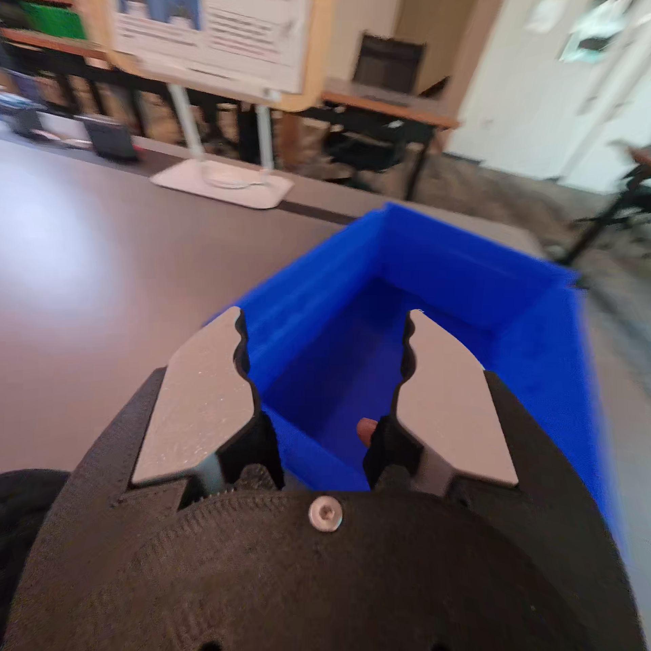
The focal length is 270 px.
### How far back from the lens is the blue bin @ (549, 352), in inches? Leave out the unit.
9.1

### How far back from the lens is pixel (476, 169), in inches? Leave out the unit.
148.0

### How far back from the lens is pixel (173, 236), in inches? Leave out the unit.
15.4

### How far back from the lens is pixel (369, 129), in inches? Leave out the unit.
57.5

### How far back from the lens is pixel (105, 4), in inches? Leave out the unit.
15.1

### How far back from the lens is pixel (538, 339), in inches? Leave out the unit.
10.2

